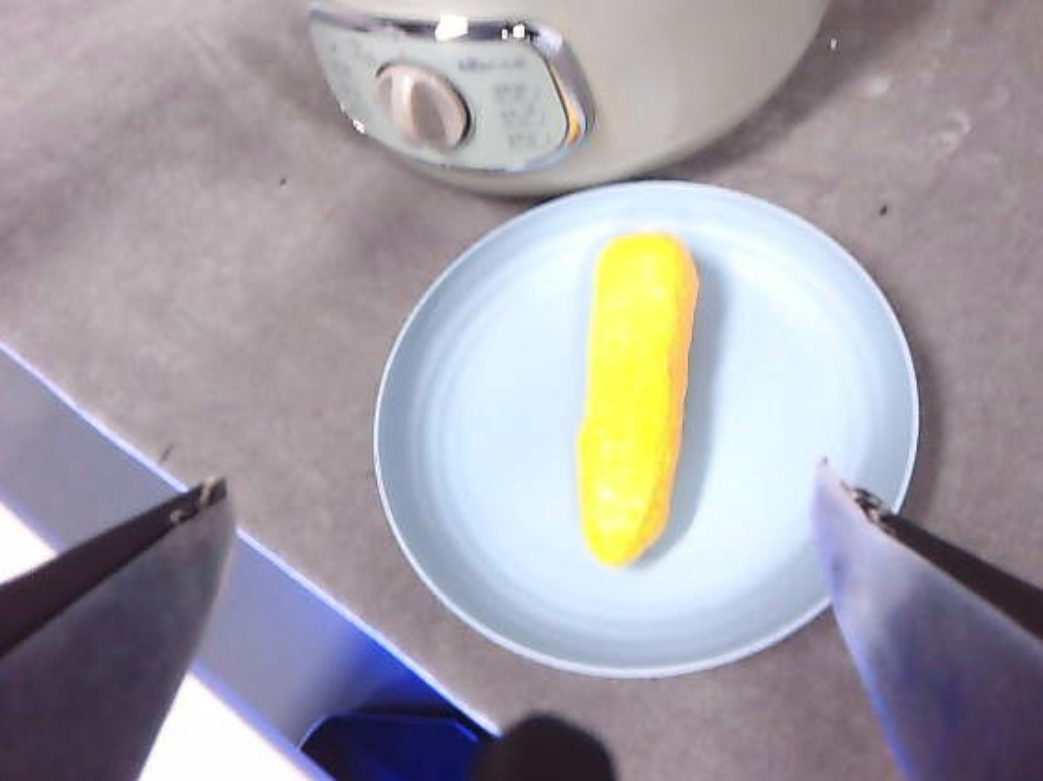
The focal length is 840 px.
### Scanning the photo bottom row first and moving up, which gets encountered earlier, the steamer or the corn?
Options: the steamer | the corn
the corn

### If the picture were mirrored top-to-bottom, would the corn then sit nearer the bottom edge than the steamer?
Options: yes | no
no

